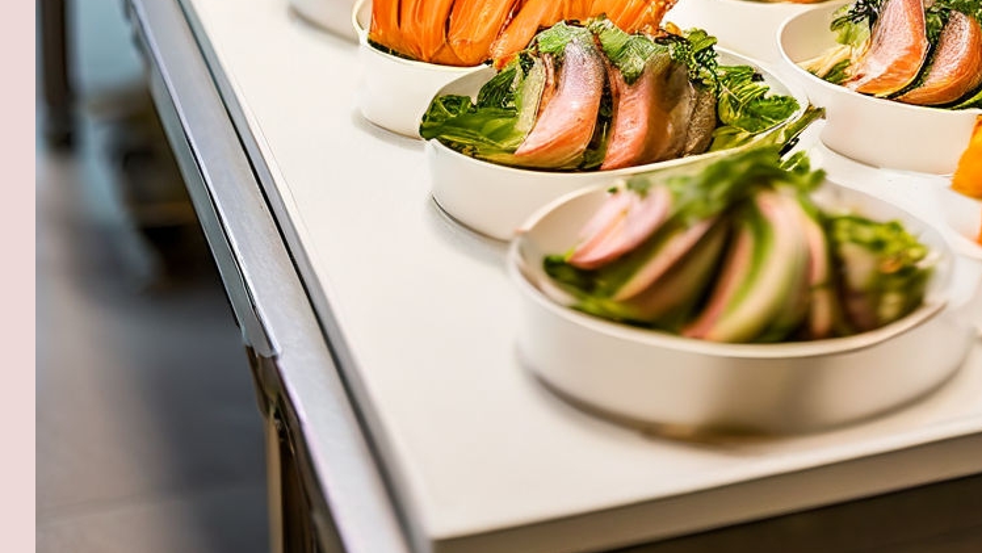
In camera coordinates, the salad greens at (625, 108) have a depth of 113.9 cm.
The plated appetizer at (731, 300) and the salad greens at (625, 108) are 12.4 cm apart.
The camera sees the plated appetizer at (731, 300) at a depth of 103.7 cm.
Between the white serving bowl at (730, 368) and the spot at (826, 37), the object deeper in the scene is the spot at (826, 37).
As far as I can tell, the spot at (487, 267) is 113.5 cm from the camera.
The camera's distance to the spot at (923, 364) comes out to 106.0 cm.
The distance from the spot at (923, 364) to the white serving bowl at (730, 368) is 8.4 cm.
